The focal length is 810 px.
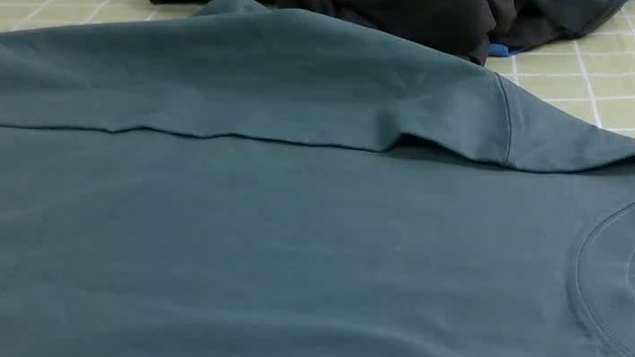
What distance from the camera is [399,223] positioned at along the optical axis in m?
0.418

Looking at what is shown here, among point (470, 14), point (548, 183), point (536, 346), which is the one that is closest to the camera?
point (536, 346)

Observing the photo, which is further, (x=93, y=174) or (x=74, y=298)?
(x=93, y=174)

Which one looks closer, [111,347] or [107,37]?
[111,347]

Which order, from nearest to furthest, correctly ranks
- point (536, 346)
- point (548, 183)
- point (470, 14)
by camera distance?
1. point (536, 346)
2. point (548, 183)
3. point (470, 14)

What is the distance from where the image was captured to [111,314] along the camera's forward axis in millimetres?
370

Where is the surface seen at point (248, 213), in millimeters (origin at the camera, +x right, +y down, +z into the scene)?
(-36, 19, 434)

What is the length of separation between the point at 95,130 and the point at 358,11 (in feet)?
0.681

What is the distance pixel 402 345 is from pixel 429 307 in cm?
2.9

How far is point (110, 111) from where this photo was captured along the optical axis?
20.91 inches

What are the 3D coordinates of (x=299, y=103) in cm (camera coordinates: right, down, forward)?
(-1.1, -4.8, 53.1)

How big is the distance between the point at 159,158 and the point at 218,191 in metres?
0.051

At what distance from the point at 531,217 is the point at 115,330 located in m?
0.209

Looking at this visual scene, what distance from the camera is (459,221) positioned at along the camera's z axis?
416 millimetres

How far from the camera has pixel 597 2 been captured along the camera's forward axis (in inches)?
23.20

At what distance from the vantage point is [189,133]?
1.655 ft

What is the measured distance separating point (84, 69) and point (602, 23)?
38.7 centimetres

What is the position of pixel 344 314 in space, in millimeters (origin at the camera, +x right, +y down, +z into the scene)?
(12, 60, 359)

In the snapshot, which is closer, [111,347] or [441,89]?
[111,347]

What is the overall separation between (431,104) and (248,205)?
0.139 metres

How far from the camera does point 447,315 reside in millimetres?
352

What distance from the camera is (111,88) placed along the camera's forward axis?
1.824ft

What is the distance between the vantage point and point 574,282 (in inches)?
14.37
